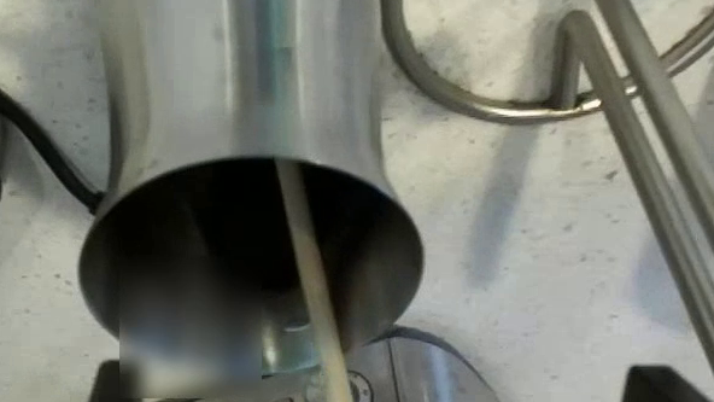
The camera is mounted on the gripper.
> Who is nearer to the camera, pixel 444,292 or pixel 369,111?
pixel 369,111
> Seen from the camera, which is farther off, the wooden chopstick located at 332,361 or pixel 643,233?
pixel 643,233
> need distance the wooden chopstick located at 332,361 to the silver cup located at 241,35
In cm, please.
approximately 8.4 centimetres
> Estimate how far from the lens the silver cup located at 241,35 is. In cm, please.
approximately 21.6 centimetres
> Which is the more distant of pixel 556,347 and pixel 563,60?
pixel 556,347
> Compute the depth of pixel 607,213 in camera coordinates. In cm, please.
approximately 44.5 centimetres
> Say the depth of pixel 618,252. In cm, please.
approximately 46.8 centimetres
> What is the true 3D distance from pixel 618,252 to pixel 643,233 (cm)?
approximately 1.6 centimetres
